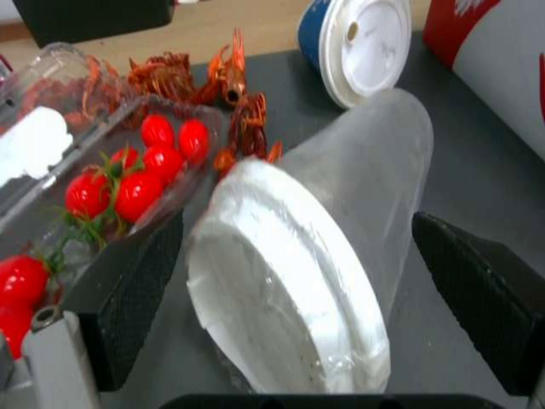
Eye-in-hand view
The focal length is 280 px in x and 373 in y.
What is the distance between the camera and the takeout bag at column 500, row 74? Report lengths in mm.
approx. 227 mm
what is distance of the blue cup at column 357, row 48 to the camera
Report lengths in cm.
approx. 23.8 cm
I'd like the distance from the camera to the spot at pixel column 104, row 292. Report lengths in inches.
approx. 2.8 in
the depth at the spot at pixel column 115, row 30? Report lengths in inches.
approx. 18.6 in
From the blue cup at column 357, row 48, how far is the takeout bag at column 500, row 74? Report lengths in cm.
approx. 11.9 cm
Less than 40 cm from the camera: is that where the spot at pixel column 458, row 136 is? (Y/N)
Y
